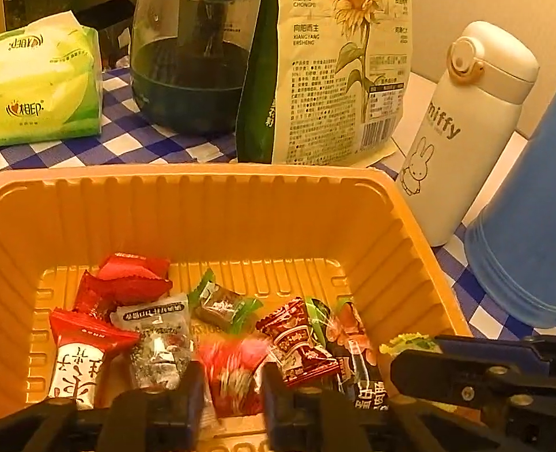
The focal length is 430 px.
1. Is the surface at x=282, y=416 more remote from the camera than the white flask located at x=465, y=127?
No.
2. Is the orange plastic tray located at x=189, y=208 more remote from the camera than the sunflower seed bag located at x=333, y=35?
No.
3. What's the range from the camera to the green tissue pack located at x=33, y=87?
Approximately 30.4 centimetres.
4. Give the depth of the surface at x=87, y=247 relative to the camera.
Approximately 25.8 centimetres.
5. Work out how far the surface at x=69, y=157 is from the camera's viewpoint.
Approximately 34.0 centimetres.
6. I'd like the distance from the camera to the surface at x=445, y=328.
Approximately 22.1 centimetres.
